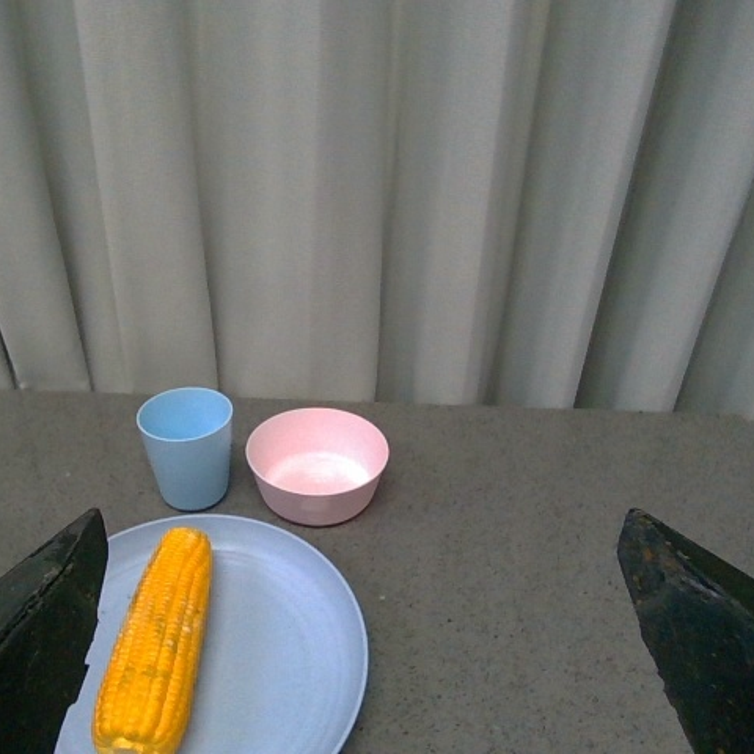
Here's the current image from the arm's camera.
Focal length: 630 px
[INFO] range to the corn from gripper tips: 30.0 cm
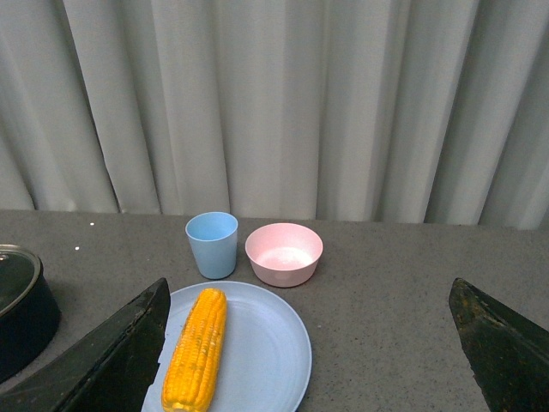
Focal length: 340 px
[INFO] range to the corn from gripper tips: 30.4 cm
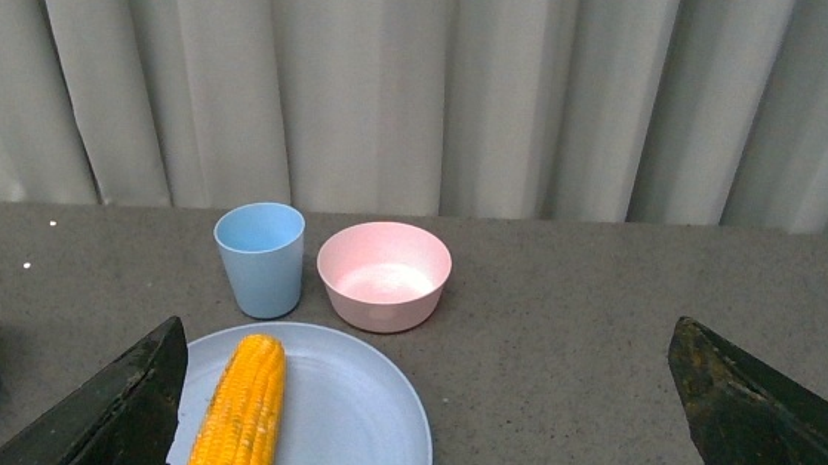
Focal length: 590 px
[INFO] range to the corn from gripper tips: 30.3 cm
